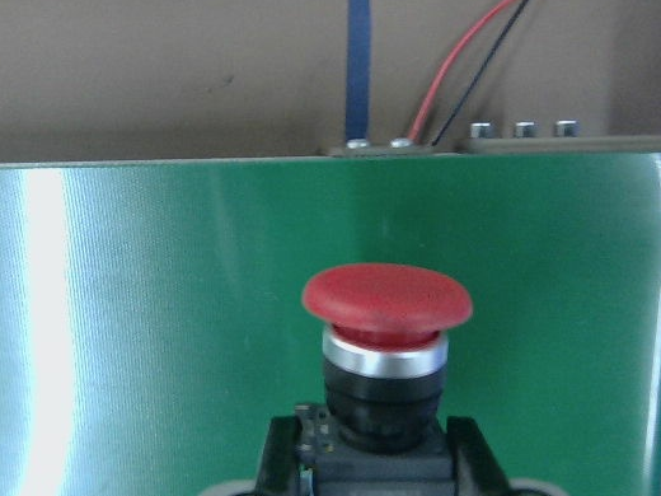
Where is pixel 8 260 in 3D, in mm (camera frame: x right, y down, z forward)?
(-107, 4, 196)

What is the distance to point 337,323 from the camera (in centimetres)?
14.5

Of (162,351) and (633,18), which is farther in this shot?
(633,18)

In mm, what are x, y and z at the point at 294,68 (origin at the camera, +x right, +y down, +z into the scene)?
(-16, -78, 254)

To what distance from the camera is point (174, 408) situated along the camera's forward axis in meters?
0.207

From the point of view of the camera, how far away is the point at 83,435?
0.682 feet

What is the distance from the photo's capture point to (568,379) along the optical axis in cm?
21.0

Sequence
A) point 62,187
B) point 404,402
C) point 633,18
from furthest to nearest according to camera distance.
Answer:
point 633,18, point 62,187, point 404,402

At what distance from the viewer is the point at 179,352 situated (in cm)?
20.3

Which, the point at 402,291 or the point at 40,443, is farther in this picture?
the point at 40,443

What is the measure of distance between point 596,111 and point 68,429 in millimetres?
250

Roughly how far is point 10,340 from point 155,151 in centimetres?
9.9

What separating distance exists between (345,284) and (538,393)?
0.099 metres

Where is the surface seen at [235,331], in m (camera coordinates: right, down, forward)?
(-0.032, 0.029, 0.203)

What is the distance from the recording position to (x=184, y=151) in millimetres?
259

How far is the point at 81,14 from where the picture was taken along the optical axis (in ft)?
0.811

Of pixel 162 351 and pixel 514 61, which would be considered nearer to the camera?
pixel 162 351

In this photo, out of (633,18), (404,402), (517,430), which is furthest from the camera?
(633,18)

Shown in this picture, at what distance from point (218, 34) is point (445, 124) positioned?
0.104 metres

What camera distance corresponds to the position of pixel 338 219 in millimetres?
196

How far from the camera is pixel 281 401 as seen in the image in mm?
208

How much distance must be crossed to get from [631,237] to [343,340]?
11.7 centimetres

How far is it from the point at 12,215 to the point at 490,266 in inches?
6.28
